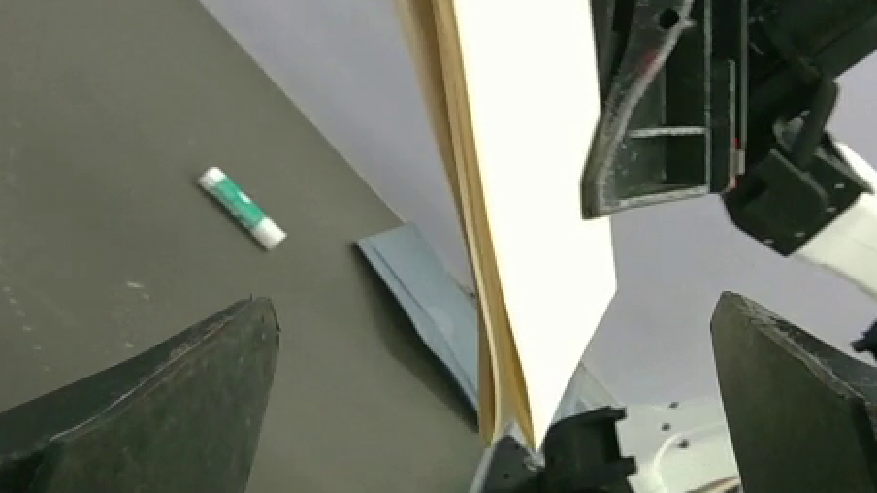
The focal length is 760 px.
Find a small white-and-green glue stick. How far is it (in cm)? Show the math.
Location: (214, 181)
Endpoints: (206, 172), (277, 243)
Span in the image = √((277 − 206)² + (243 − 172)²) = 100 px
Physical span ≈ 8.3 cm
Depth = focal length × physical span / span in the image = 760 × 8.3 / 100 = 63.1 cm
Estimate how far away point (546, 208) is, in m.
0.195
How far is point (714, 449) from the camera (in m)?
0.552
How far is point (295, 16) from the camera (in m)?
0.841
